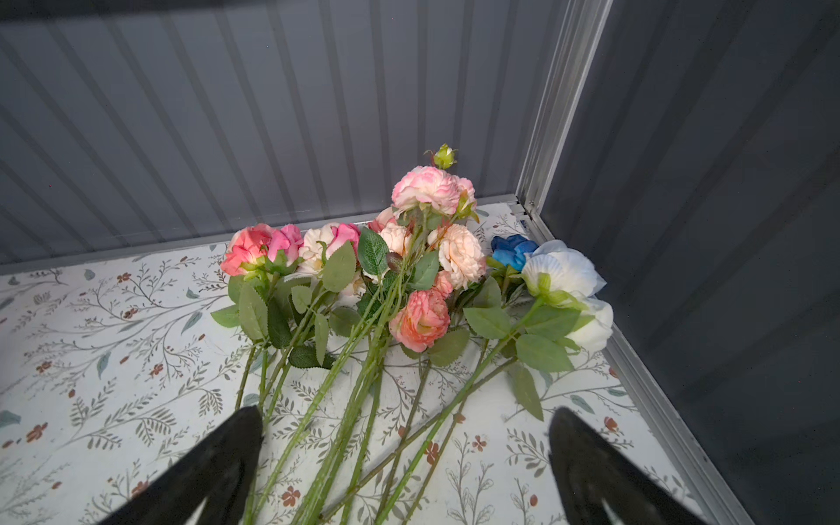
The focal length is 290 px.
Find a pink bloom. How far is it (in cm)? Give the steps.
Location: (418, 325)
Endpoints: (404, 344), (442, 295)
Span in the image = √((442 − 404)² + (344 − 295)²) = 62 px
True span ≈ 6.9 cm
Distance = focal length × true span / span in the image = 290 × 6.9 / 62 = 32.3 cm
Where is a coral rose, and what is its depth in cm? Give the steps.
Location: (462, 257)
Endpoints: (445, 227), (474, 281)
Span in the image = √((474 − 445)² + (281 − 227)²) = 61 px
True span ≈ 6.4 cm
Distance = focal length × true span / span in the image = 290 × 6.4 / 61 = 30.4 cm
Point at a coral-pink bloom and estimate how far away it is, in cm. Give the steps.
Location: (252, 239)
Endpoints: (231, 241), (261, 256)
Span in the image = √((261 − 231)² + (256 − 241)²) = 34 px
True span ≈ 4.5 cm
Distance = focal length × true span / span in the image = 290 × 4.5 / 34 = 38.4 cm
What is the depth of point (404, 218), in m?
0.342
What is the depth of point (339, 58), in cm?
36.2
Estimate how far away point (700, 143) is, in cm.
25.6
